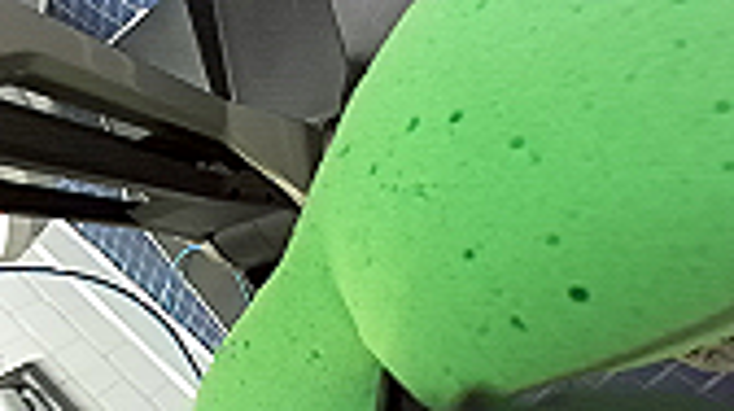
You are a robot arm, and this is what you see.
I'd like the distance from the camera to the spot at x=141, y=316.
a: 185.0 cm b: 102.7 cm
b
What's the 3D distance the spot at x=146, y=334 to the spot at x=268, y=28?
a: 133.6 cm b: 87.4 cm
b
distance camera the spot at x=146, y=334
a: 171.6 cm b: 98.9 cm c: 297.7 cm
b
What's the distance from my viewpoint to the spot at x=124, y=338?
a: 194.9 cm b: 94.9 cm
b
